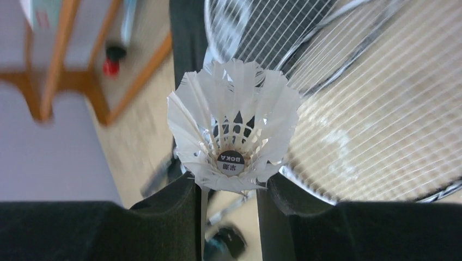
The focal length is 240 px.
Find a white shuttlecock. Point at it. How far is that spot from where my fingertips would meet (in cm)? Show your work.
Where the fingertips would meet: pixel (232, 158), depth ≈ 15.0 cm
White shuttlecock: pixel (236, 92), depth ≈ 10.3 cm
Forward = object depth − fingertip depth = 10.3 − 15.0 = -4.7 cm
Right of the fingertips ≈ 0.2 cm
Down from the fingertips ≈ -3.3 cm
Distance = √(forward² + right² + down²) = √((-4.7)² + 0.2² + (-3.3)²) = 5.7 cm
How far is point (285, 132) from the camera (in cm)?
10.1
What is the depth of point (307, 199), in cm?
7.7
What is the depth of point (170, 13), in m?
0.339
